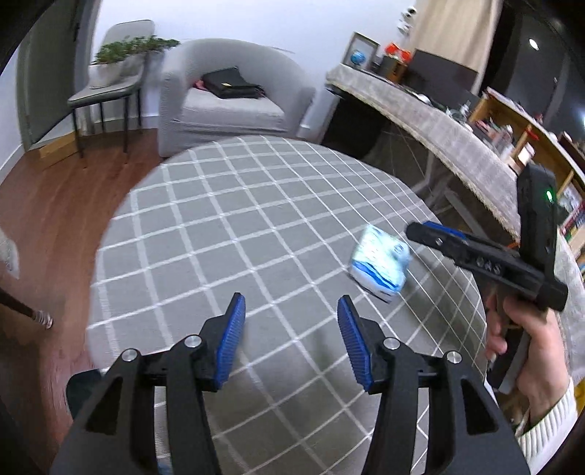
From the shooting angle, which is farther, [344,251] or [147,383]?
[344,251]

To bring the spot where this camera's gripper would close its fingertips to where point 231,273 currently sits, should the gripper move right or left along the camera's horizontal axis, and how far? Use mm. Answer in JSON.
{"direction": "left", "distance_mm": 46}

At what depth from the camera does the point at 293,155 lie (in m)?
0.328

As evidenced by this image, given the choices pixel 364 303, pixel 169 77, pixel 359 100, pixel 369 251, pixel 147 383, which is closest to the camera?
pixel 147 383

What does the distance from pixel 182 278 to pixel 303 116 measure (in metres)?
1.040

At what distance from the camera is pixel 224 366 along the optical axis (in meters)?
0.073

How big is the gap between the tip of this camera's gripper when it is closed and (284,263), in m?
0.066

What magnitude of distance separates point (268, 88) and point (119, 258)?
49.58 inches

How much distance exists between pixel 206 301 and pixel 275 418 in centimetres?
9.5

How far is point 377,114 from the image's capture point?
1.375 meters

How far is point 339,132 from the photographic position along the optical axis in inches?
57.41

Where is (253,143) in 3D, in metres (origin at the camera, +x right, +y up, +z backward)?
(-0.057, 0.151, -0.317)

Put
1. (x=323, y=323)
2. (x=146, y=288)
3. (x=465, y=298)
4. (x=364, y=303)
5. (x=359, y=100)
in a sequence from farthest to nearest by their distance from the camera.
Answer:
(x=359, y=100) > (x=465, y=298) > (x=364, y=303) > (x=323, y=323) > (x=146, y=288)

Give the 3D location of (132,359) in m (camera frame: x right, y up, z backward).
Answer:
(-0.060, -0.044, -0.060)

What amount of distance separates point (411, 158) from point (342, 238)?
142.3cm

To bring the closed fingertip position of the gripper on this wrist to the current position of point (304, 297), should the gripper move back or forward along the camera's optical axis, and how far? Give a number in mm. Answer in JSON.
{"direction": "forward", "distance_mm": 48}

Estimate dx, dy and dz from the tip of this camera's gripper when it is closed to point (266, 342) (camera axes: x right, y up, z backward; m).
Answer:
(-0.016, -0.035, -0.015)

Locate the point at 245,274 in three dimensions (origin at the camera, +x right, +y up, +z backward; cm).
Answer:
(-3.6, -2.6, -17.6)

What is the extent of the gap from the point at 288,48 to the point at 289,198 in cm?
151.4

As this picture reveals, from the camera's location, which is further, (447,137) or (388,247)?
(447,137)

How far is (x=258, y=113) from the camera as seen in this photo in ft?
2.916

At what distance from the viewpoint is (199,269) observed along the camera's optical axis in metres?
0.165

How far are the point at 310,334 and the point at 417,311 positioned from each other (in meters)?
0.128

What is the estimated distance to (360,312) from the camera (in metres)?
0.184

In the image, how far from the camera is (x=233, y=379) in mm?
121

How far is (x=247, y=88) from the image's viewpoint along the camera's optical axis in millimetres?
951
